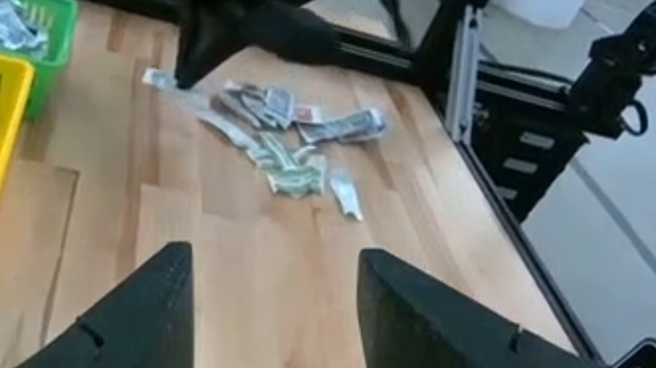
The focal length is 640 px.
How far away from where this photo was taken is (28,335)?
313mm

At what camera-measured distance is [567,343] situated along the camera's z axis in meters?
0.496

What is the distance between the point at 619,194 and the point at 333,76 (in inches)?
94.60

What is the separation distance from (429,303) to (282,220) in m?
0.389

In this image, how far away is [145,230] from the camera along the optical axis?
40.7 cm

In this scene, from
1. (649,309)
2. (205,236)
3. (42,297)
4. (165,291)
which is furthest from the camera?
(649,309)

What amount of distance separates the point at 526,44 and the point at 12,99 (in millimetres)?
3515

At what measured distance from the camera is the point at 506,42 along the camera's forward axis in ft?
11.604

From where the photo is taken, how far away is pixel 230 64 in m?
0.634

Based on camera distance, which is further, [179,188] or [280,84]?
[280,84]

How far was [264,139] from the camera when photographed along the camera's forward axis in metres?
0.543

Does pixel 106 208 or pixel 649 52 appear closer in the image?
pixel 106 208

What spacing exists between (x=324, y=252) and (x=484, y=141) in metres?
0.419

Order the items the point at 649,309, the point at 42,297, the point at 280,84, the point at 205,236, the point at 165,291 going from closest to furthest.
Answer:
the point at 165,291, the point at 42,297, the point at 205,236, the point at 280,84, the point at 649,309

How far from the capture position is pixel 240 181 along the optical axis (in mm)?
489

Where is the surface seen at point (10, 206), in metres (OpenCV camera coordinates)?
(-0.196, 0.015, 0.373)

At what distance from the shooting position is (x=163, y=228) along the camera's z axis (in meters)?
0.416

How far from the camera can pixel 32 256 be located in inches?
13.82

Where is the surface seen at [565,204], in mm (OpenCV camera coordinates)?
(872, 75, 2565)

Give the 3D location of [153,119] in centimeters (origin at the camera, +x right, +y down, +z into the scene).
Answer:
(-14.2, -5.2, 50.7)

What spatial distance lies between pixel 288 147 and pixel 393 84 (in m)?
0.237

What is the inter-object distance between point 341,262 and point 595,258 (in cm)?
207.0

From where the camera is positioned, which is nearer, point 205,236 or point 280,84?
point 205,236
